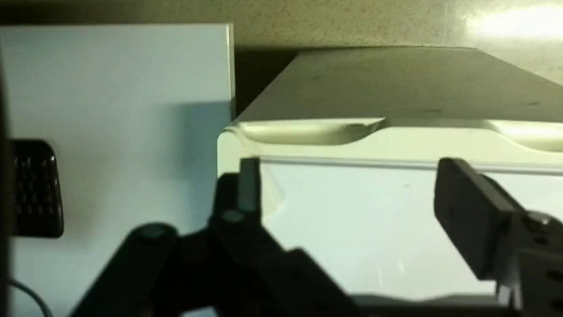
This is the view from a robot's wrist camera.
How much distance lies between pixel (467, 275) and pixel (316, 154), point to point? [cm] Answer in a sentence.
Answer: It's about 21.7 centimetres.
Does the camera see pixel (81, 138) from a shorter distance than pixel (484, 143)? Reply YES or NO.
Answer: NO
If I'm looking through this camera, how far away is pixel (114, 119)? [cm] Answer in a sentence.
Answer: It's about 79.1 centimetres away.
